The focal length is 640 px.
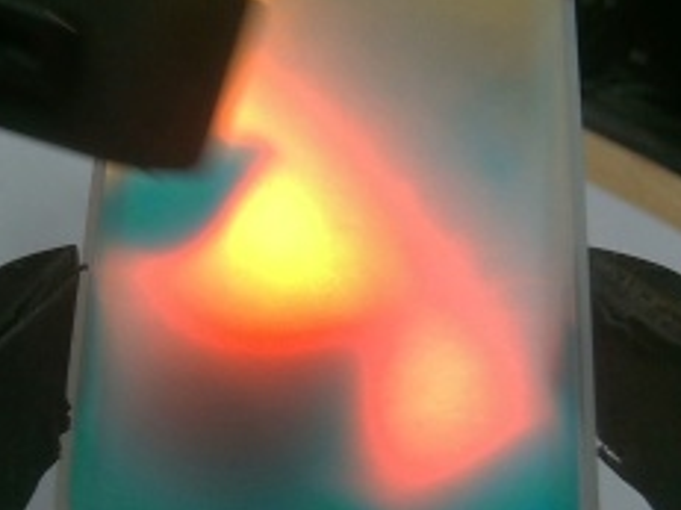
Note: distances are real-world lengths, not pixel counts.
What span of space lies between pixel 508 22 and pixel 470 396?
55mm

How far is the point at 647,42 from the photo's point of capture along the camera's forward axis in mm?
1924

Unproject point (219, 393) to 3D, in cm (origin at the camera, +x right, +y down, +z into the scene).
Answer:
(-1.7, 1.9, 8.6)

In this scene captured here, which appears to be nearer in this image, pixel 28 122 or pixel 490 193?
pixel 28 122

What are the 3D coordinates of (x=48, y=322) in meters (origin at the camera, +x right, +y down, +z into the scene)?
(-0.035, 0.008, 0.072)

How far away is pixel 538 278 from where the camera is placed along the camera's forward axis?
90 millimetres

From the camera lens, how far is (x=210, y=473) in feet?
0.277

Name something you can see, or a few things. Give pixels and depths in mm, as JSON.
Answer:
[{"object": "case", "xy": [328, 266], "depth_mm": 91}]

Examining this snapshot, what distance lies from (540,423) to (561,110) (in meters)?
0.045

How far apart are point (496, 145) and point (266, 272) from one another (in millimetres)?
37

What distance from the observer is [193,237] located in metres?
0.089

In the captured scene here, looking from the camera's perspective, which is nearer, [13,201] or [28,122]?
[28,122]

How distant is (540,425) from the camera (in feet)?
0.285

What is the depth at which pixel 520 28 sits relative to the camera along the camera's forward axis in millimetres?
98

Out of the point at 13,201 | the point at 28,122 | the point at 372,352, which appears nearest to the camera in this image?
the point at 28,122

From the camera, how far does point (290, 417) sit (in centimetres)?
8.6

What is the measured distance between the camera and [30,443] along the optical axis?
0.071 metres

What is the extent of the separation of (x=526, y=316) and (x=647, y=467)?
2.2 cm
